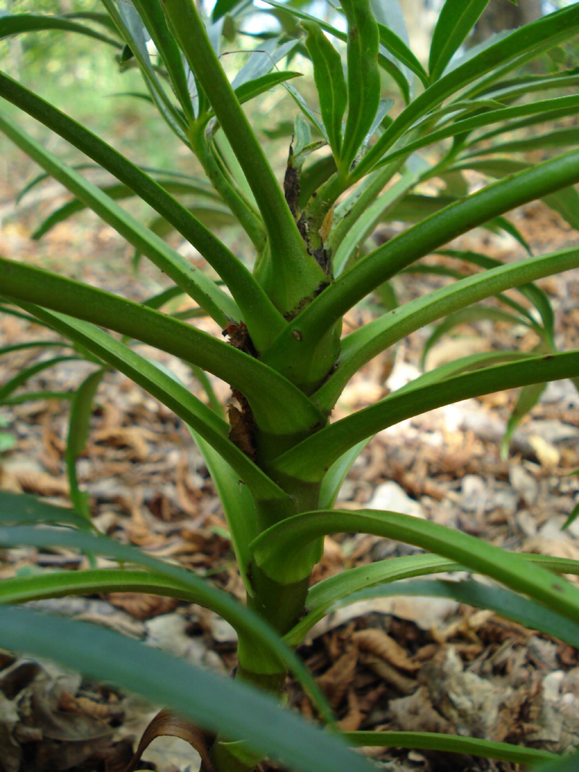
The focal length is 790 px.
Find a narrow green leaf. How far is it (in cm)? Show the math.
Position in the image: (167, 397)
Edge pixels: (31, 309), (283, 494)
Apparent size = √((283 - 31)² + (494 - 309)²) = 313 px
Physical size ≈ 11.0 cm
Depth = focal length · physical size / apparent size = 790 · 11.0 / 313 = 27.8 cm
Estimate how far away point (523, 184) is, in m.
0.23
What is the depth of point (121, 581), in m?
0.27
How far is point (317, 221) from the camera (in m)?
0.29
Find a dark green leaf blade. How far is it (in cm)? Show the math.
Position in the image: (452, 746)
Edge pixels: (344, 733), (570, 767)
Apparent size = √((570 - 344)² + (767 - 733)²) = 229 px
Physical size ≈ 8.3 cm
Depth = focal length · physical size / apparent size = 790 · 8.3 / 229 = 28.6 cm
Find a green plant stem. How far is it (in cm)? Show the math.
Position in the image: (226, 187)
Edge pixels: (190, 125), (263, 247)
Apparent size = √((263 - 190)² + (247 - 125)²) = 142 px
Physical size ≈ 5.3 cm
Depth = focal length · physical size / apparent size = 790 · 5.3 / 142 = 29.5 cm
